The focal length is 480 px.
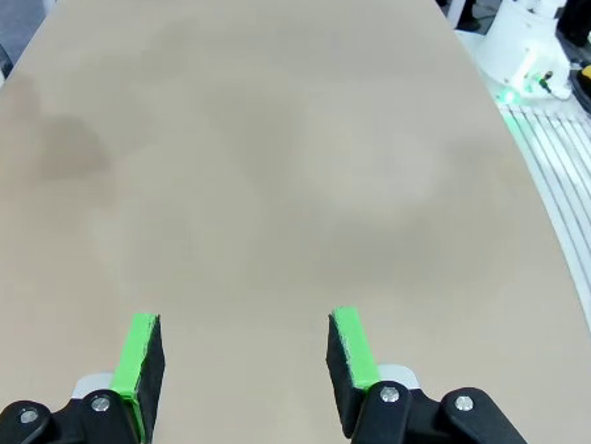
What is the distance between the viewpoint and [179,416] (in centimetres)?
29.2

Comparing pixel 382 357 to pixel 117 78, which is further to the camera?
pixel 117 78

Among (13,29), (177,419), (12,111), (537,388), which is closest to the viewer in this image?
(177,419)

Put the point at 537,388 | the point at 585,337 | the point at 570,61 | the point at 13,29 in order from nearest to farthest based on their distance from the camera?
the point at 537,388
the point at 585,337
the point at 570,61
the point at 13,29

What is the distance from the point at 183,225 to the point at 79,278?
96 mm

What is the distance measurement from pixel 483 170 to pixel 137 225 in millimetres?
348

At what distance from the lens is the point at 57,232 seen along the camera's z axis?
0.363 m

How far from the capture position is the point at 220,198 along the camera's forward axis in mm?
409

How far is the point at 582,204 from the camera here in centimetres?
68.1

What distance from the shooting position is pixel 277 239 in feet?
1.279

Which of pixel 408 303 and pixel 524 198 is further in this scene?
pixel 524 198

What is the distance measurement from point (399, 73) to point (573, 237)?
36.1 centimetres

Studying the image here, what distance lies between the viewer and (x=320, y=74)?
54.0 centimetres

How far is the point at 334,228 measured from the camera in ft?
1.326

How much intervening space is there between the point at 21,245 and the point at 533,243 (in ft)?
1.522

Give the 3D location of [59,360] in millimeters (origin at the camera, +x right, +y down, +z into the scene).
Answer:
(-164, 100, 300)

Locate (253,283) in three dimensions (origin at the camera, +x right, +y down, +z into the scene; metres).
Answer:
(-0.032, 0.047, 0.362)

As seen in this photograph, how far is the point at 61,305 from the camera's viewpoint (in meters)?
0.326

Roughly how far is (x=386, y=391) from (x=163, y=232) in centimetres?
30.1

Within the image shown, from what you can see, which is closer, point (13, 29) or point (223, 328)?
point (223, 328)

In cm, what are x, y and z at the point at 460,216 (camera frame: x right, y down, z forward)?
(15.5, -0.4, 43.3)

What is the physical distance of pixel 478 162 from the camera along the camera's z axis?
19.02 inches

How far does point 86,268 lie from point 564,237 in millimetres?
629
